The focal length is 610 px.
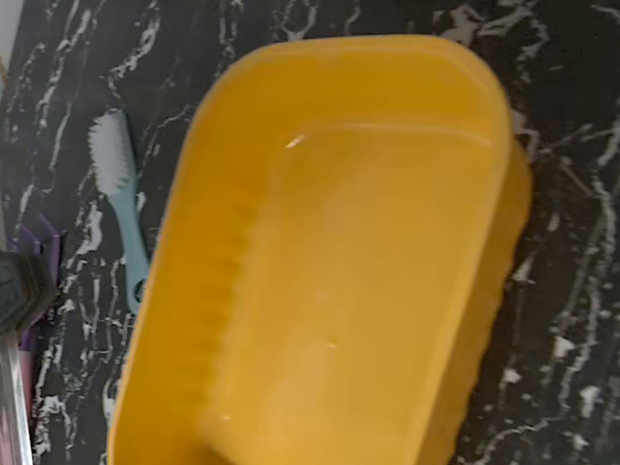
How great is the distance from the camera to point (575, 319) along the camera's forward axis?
27.5 cm

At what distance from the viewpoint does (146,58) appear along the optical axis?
48.0cm

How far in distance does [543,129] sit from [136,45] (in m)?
0.324

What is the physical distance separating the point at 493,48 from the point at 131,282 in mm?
261

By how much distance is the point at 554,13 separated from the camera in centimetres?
31.0

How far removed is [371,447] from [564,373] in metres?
0.087

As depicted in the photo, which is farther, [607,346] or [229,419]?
[229,419]

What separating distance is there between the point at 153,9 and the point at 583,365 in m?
0.385

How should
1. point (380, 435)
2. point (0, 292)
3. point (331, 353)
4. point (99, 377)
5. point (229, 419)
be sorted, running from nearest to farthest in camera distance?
point (0, 292), point (380, 435), point (331, 353), point (229, 419), point (99, 377)

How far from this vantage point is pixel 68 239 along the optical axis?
1.614 feet

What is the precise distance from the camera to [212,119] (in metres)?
0.329

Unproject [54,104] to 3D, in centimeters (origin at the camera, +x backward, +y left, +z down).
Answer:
(-55.5, 24.8, -11.7)

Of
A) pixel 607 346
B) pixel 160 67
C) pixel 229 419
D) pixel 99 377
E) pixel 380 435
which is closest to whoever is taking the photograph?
pixel 607 346

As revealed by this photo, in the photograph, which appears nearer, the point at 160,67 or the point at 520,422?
the point at 520,422

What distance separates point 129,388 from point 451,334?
0.177 m

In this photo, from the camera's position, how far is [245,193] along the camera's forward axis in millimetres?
358

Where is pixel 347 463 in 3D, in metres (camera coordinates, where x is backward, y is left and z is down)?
(-0.306, -0.016, 0.108)

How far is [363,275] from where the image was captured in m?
0.327

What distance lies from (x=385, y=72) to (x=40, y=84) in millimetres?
421

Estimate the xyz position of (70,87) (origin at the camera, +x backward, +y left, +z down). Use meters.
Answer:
(-0.544, 0.226, -0.128)

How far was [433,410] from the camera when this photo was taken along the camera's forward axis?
0.232 metres

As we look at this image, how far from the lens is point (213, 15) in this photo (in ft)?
1.454
